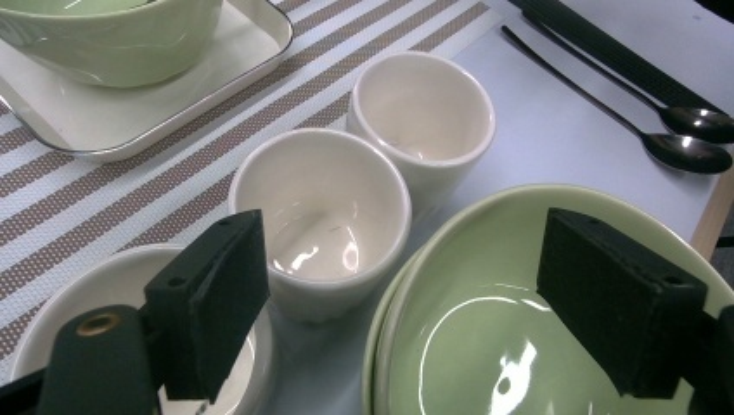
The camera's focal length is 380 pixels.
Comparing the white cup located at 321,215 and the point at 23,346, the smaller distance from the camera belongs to the point at 23,346.
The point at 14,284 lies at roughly 0.16 m from the camera.
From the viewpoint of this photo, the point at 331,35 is 0.26 m away.
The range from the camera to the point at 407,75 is 0.18 m.
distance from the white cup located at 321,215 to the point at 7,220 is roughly 0.14 m
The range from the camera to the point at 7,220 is 0.17 m.
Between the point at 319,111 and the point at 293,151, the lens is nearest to the point at 293,151.
